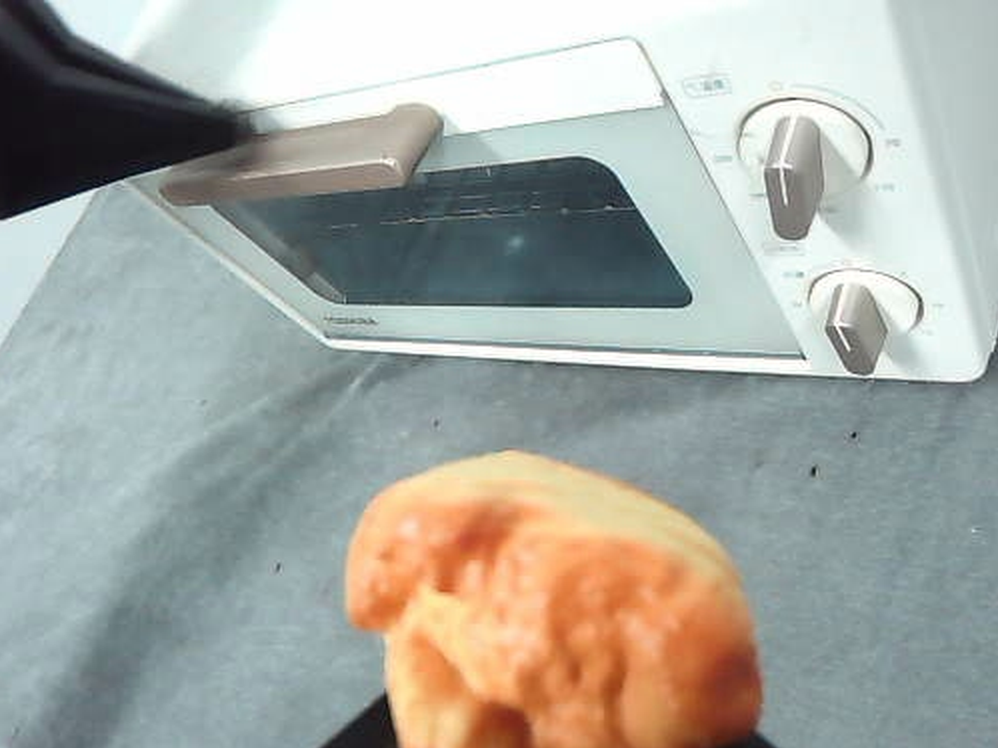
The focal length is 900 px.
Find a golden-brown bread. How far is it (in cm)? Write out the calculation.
Location: (555, 663)
Opposite edges: (391, 706), (761, 706)
Span in pixels = 761 - 391 = 370 px
Actual span ≈ 3.7 cm
Depth = focal length · actual span / span in pixels = 900 · 3.7 / 370 = 9.0 cm
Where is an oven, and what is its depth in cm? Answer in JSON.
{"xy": [945, 121], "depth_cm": 24.3}
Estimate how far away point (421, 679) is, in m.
0.091
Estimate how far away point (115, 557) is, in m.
0.598
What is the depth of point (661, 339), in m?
0.394
